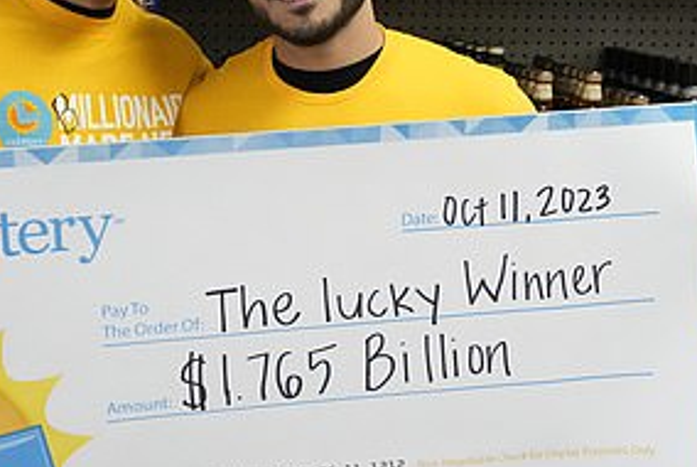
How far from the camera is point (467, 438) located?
5.30 ft

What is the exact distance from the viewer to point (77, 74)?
5.55ft

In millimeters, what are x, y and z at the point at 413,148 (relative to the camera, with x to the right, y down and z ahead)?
(93, -126, 1508)

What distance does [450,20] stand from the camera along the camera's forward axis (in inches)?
123

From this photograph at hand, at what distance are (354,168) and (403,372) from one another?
0.32 meters

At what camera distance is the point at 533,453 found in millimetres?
1638

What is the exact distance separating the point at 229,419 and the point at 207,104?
553mm

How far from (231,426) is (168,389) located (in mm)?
114

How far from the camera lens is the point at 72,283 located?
4.68ft

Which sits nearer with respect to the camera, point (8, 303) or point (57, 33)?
point (8, 303)

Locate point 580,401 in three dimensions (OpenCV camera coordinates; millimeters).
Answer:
(352, 258, 1644)

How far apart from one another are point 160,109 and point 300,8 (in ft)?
1.13

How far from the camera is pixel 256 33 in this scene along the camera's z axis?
301 cm

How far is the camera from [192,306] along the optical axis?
1480 millimetres

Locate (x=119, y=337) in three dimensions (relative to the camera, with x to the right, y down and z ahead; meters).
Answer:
(-0.34, 0.15, 1.46)

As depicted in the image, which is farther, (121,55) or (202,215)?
(121,55)

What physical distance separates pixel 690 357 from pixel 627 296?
0.47 feet

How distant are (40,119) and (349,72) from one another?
0.53 metres

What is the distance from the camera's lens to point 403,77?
1694 mm

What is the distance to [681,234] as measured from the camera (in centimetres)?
163
